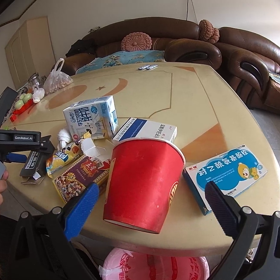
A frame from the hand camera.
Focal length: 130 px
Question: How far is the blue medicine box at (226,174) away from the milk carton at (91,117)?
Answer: I'd say 21.0 cm.

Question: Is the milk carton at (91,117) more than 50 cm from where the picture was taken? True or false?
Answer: false

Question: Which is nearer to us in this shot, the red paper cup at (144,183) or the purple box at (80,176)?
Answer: The red paper cup is closest.

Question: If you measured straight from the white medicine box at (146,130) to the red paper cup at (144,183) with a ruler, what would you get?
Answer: Best guess: 11.0 cm.

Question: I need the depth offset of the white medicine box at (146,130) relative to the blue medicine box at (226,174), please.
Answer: Estimated 7.5 cm.

